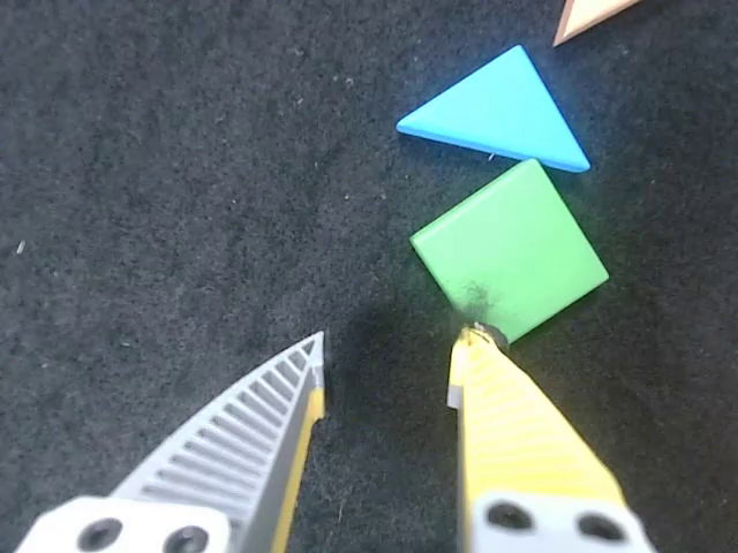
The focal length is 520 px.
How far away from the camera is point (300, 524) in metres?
0.138

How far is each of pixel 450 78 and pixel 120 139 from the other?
8.3 cm

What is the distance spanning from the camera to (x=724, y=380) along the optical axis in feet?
0.445

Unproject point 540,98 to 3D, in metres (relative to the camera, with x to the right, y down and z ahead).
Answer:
(0.044, -0.041, 0.125)

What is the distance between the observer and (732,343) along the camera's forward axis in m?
0.135

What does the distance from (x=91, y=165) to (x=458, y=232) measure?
92 mm

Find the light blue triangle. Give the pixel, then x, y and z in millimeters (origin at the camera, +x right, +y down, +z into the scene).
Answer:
(496, 110), at (33, -38, 126)

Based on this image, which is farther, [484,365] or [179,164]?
[179,164]

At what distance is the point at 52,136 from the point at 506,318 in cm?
12.0

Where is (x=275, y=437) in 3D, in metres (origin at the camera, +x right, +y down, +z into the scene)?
(-0.014, 0.029, 0.092)

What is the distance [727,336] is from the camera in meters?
0.135

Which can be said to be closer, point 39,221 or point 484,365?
point 484,365

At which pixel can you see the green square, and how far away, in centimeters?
(510, 255), 12.6 centimeters

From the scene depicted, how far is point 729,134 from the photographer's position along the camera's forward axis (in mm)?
131

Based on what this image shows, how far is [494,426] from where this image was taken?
0.087 metres

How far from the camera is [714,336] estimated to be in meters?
0.135

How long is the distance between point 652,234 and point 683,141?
0.079ft

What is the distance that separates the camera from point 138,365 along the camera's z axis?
13.5 centimetres
